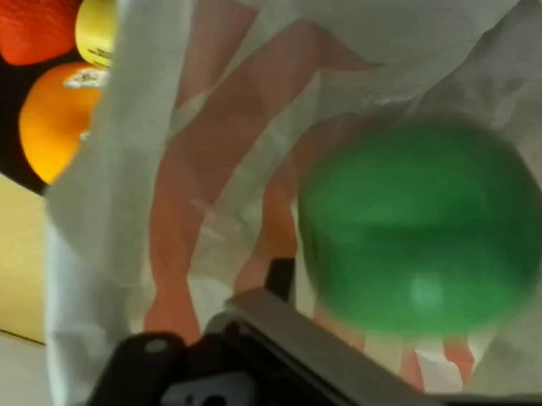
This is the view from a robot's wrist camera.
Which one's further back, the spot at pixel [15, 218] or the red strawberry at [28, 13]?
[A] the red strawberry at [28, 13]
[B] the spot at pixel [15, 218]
[B] the spot at pixel [15, 218]
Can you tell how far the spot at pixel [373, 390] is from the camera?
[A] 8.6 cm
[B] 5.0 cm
[A] 8.6 cm
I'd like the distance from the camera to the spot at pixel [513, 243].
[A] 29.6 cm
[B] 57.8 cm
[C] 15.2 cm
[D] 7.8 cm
[C] 15.2 cm
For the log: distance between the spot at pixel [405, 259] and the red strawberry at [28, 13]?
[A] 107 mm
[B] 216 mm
[B] 216 mm
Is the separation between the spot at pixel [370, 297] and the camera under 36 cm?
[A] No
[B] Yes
[B] Yes
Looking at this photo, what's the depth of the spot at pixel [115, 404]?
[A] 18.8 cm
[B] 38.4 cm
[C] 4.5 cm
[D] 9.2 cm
[D] 9.2 cm
